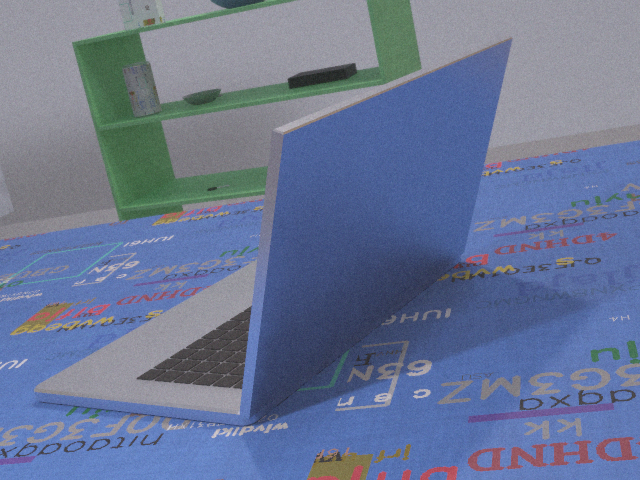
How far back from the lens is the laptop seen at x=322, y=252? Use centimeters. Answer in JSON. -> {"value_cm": 64.2}
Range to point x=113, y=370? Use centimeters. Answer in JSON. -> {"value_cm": 76.6}
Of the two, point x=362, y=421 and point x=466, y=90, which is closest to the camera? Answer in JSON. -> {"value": "point x=362, y=421"}
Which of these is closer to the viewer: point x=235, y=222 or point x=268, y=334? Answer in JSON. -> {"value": "point x=268, y=334"}
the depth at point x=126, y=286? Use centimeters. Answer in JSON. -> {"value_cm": 104.4}
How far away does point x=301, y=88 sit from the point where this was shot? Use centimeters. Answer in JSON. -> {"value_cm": 218.1}
